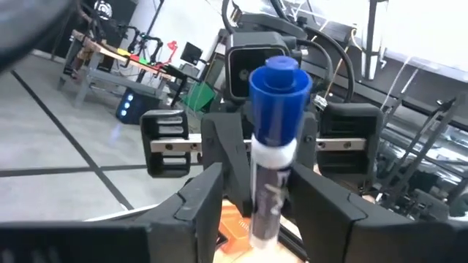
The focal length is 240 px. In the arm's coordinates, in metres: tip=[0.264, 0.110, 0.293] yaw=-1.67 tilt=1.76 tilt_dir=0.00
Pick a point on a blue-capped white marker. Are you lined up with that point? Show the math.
Blue-capped white marker: at (280, 82)
Where the gripper would land, going straight down: (250, 187)
Offset right in the picture: about -0.014 m, ignoring height (the point only appears right of the landing spot because of the viewpoint)
Offset up in the picture: about -0.035 m, ignoring height (the point only appears above the landing spot because of the viewpoint)
Picture right, in the arm's axes = (cos(yaw), sin(yaw)) = (cos(-1.67), sin(-1.67)) = (-0.099, -0.995)
Picture up, in the arm's axes = (-sin(yaw), cos(yaw)) = (0.995, -0.099)
Move = offset right * picture right + offset up * picture up = -0.014 * (-0.099, -0.995) + (-0.035) * (0.995, -0.099) = (-0.033, 0.017) m
Goal = tip + move = (0.264, 0.110) + (-0.033, 0.017) = (0.231, 0.127) m
Length of the move = sqrt((-0.033)^2 + 0.017^2) = 0.037 m
Lined up (within 0.02 m)? 0.037 >= 0.02, so no
